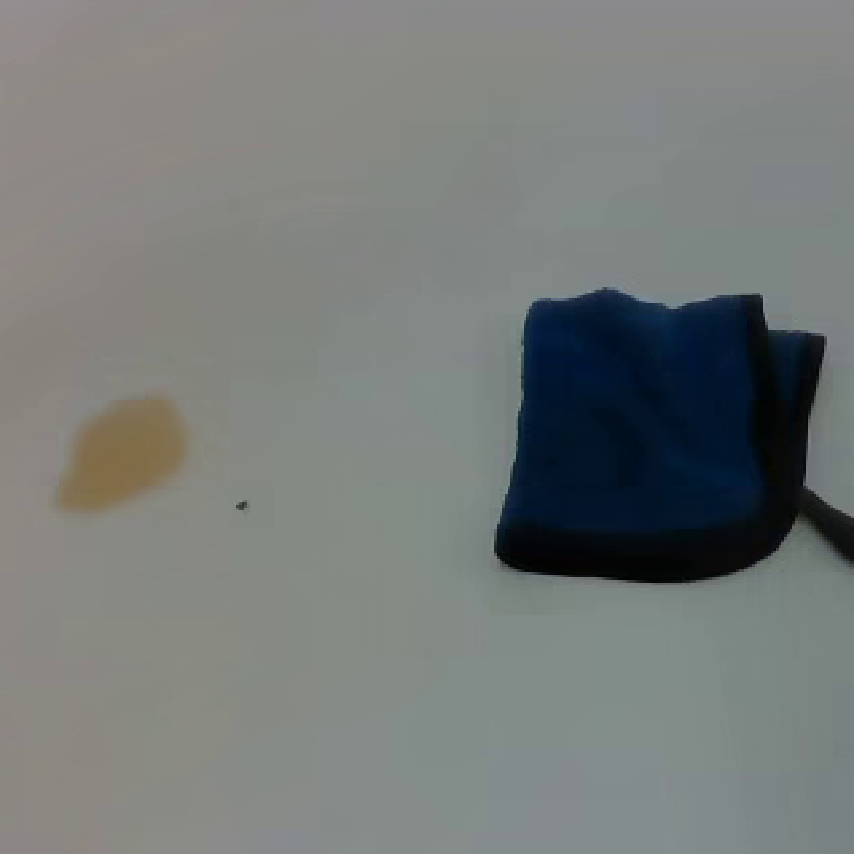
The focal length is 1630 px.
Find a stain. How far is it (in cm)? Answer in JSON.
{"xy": [132, 447], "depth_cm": 61.5}
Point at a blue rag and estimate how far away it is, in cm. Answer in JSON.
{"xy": [664, 425], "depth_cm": 59.1}
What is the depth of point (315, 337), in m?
0.64
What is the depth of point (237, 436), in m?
0.62
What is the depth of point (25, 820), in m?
0.53
